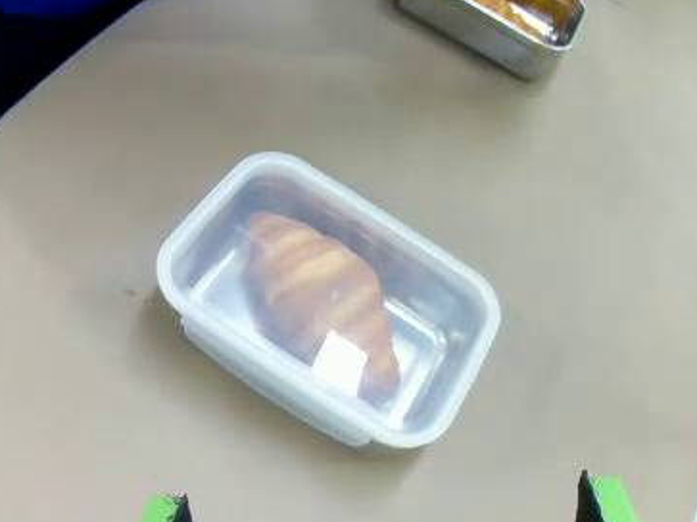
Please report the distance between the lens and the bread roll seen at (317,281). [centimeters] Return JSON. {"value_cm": 42.0}
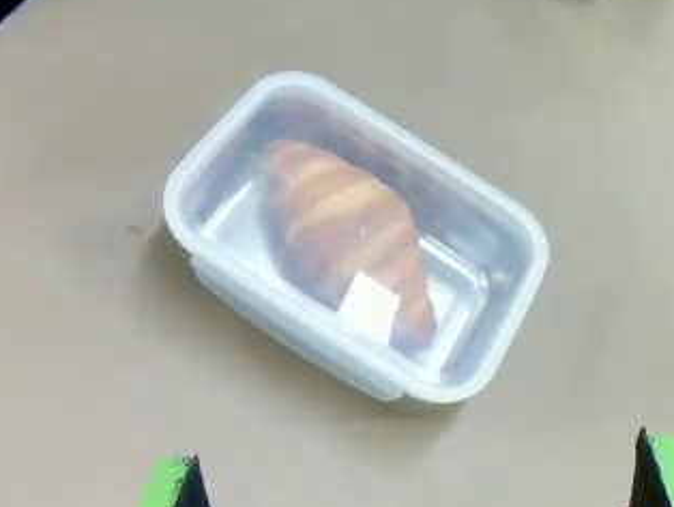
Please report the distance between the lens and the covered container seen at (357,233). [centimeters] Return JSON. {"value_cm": 42.0}
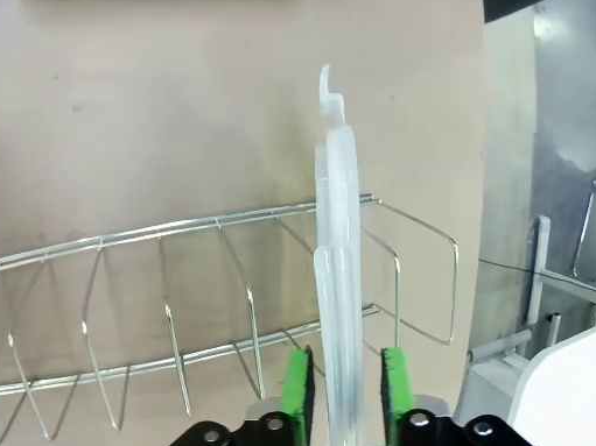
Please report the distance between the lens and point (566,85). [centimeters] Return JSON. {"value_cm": 149.0}
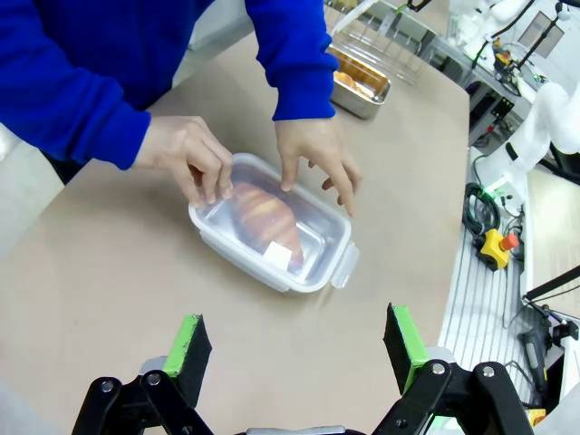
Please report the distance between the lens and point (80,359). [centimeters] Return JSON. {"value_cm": 30.4}
